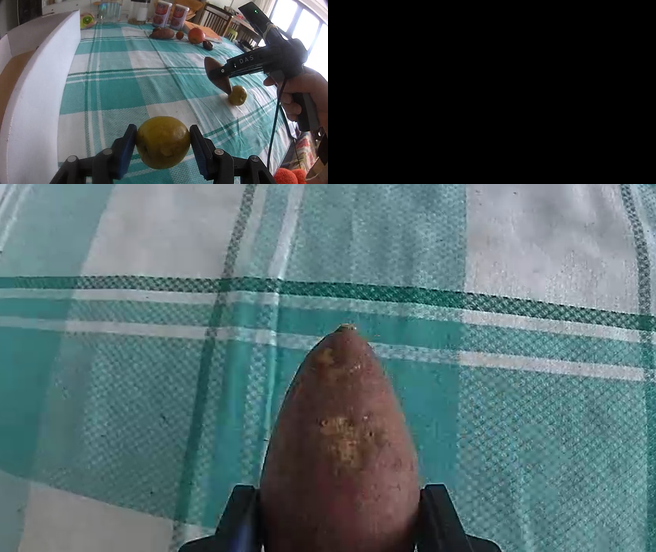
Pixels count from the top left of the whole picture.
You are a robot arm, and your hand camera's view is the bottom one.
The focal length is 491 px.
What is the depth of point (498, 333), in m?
0.174
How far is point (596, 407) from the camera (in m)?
0.161
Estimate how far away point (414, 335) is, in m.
0.177
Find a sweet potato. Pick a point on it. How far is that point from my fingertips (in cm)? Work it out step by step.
Where the fingertips would meet: at (340, 508), depth ≈ 12.9 cm
Sweet potato: at (339, 501), depth ≈ 9.7 cm
Forward = object depth - fingertip depth = 9.7 - 12.9 = -3.2 cm
Right of the fingertips ≈ 0.0 cm
Down from the fingertips ≈ -1.0 cm
Straight-line distance = √(forward² + right² + down²) = √((-3.2)² + 0.0² + (-1.0)²) = 3.4 cm
